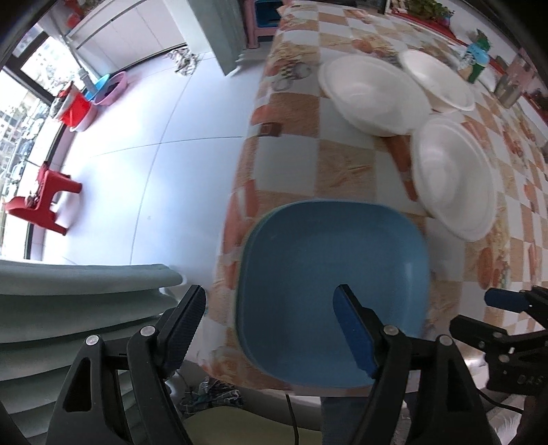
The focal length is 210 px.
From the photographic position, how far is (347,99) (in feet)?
0.687

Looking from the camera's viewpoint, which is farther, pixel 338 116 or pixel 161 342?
pixel 338 116

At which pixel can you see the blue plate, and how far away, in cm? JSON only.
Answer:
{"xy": [328, 287], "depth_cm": 17.0}

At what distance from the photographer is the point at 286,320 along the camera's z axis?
0.551 feet

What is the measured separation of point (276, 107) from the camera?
21.7 cm

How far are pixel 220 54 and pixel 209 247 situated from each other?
3.321ft

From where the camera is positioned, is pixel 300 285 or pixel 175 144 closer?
pixel 300 285

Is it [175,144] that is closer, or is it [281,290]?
[281,290]

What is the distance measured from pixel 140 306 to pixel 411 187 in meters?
0.710

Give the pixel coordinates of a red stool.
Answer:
(45,202)

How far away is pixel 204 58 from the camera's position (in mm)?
1050

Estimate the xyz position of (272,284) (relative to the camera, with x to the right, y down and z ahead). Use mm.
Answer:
(2, 43, 174)

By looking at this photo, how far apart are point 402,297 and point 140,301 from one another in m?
0.675

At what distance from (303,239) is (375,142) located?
0.144m

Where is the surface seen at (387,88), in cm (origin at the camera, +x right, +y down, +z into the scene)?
(15.2, -18.6, 19.2)

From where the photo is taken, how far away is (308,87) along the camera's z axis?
0.218 metres

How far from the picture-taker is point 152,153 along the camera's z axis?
93.7 cm

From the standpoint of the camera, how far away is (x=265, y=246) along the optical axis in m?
0.175

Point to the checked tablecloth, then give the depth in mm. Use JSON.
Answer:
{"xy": [346, 164], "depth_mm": 200}

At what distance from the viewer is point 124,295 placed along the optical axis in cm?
49.2
